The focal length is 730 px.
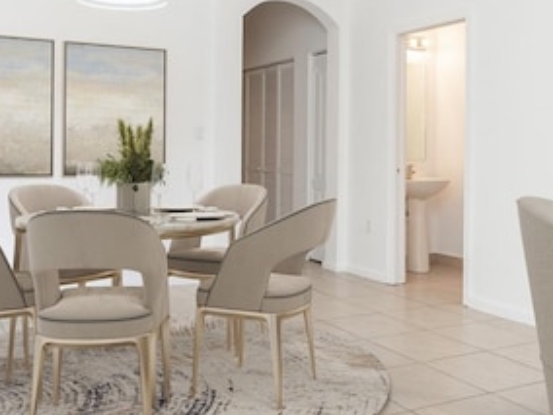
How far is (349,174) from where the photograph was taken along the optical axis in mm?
6543

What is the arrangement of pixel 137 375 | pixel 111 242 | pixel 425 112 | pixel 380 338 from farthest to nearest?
pixel 425 112 → pixel 380 338 → pixel 137 375 → pixel 111 242

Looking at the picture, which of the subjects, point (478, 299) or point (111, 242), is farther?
point (478, 299)

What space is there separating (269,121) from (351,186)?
192 centimetres

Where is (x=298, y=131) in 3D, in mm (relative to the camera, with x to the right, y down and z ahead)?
(236, -781, 7427)

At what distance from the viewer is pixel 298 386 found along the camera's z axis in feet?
11.4

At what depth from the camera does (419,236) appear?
22.4 ft

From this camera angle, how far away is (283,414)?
3123 millimetres

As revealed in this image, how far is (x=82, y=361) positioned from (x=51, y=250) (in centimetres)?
128

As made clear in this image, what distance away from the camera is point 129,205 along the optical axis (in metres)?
3.61

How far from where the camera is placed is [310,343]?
356 cm

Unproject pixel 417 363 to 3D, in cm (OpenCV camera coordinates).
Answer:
(74, 80, 386)

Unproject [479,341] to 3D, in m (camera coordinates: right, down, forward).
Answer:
(1.19, 0.77, 4.29)

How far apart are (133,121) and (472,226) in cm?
270

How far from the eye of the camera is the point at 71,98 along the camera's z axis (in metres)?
5.54

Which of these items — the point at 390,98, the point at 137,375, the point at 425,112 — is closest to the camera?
the point at 137,375

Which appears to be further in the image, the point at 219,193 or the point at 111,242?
the point at 219,193

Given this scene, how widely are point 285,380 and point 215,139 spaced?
9.75 feet

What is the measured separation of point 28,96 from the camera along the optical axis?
5.41 meters

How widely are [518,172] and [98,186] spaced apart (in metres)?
3.05

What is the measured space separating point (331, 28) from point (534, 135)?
8.40ft

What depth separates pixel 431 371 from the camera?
372 cm
